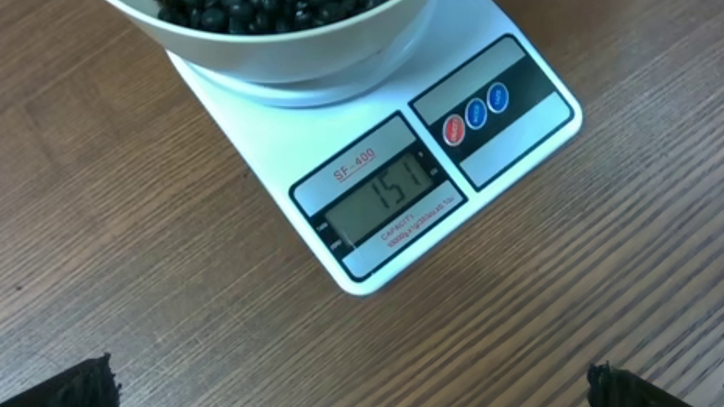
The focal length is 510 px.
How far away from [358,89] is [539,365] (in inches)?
6.25

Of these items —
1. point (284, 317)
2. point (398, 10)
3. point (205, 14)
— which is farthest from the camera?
point (284, 317)

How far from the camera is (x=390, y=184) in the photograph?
0.795 feet

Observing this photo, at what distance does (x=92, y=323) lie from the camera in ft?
0.80

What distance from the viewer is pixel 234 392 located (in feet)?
0.78

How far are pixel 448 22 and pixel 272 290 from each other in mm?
162

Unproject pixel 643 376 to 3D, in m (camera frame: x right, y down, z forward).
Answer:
(0.136, 0.084, 0.241)

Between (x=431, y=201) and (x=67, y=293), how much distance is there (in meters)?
0.18

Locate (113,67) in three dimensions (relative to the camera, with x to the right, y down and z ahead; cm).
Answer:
(-13.7, -7.4, 27.9)

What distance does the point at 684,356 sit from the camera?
0.799ft

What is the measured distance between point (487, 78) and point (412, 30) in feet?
0.15

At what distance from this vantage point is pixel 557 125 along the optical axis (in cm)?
25.3

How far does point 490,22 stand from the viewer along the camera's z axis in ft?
0.86

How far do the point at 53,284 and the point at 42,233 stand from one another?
28 millimetres

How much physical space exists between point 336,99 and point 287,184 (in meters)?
0.05

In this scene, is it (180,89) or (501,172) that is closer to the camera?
(501,172)

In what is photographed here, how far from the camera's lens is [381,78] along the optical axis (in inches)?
9.69

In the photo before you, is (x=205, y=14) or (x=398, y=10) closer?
(x=398, y=10)

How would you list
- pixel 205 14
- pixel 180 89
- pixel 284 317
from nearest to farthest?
pixel 205 14
pixel 284 317
pixel 180 89

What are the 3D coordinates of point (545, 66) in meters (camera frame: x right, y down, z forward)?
(0.094, -0.070, 0.258)

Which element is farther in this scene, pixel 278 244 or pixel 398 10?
pixel 278 244

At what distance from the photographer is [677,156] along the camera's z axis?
269 mm

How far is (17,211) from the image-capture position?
0.26 metres
